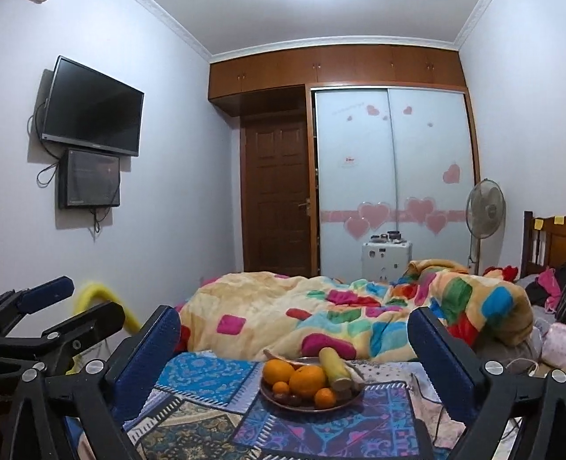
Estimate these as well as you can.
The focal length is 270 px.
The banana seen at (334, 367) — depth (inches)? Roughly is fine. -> ~16 in.
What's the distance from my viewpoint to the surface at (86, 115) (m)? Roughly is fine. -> ~1.04 m.
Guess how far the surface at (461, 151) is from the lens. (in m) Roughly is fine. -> ~1.97 m.
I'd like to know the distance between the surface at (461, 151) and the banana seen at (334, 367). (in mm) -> ~2344 mm.
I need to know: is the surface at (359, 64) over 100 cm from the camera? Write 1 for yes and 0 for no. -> 1
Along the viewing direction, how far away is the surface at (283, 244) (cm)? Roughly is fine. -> ~306 cm.
